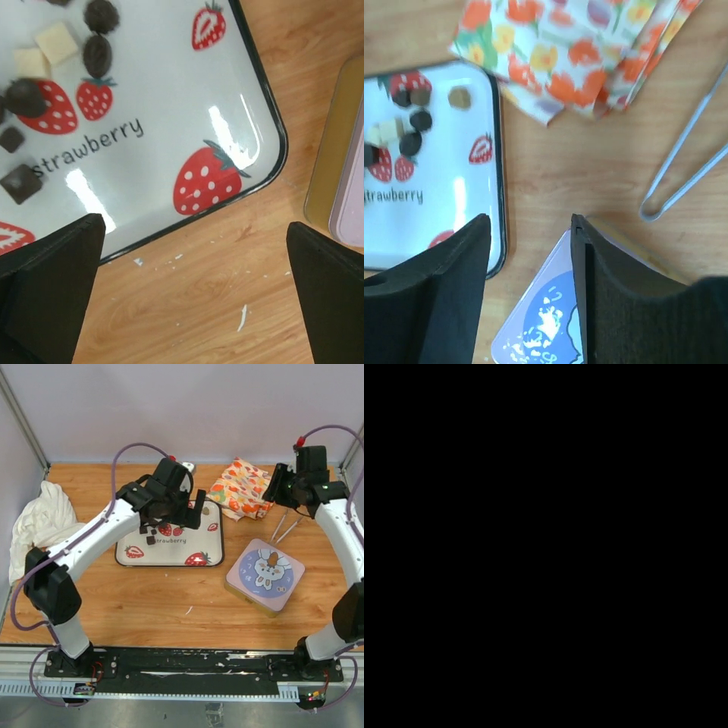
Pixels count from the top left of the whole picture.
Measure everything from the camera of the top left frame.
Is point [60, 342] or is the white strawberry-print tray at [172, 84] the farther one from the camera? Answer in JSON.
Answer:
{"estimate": "white strawberry-print tray at [172, 84]"}
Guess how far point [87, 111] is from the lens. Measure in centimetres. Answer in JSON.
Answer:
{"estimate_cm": 30.1}
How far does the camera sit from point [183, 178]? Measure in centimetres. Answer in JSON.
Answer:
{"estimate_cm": 32.3}
